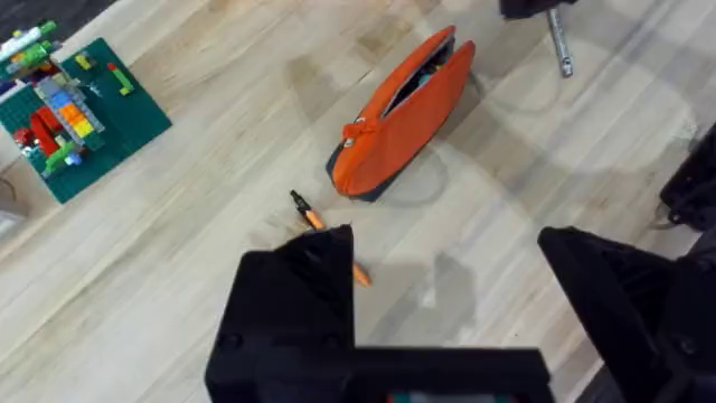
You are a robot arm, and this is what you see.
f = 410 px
How far is the point at (x=181, y=178) from me, looking through this camera? [cm] No need to be exact.

50cm

From the camera's point of view, is the point at (x=185, y=382) more than 100cm away?

No

Report the depth value at the bag located at (x=403, y=112). [cm] No need to be exact.

43cm

Give me the depth of the point at (x=694, y=183). [cm] No need to be exact.

51cm

What's the 3D distance the point at (x=171, y=306) to the bag located at (x=403, y=112)? [cm] No need to be exact.

34cm

In this photo, does the point at (x=162, y=41) lie less than 20cm from the point the shot was taken from?

No

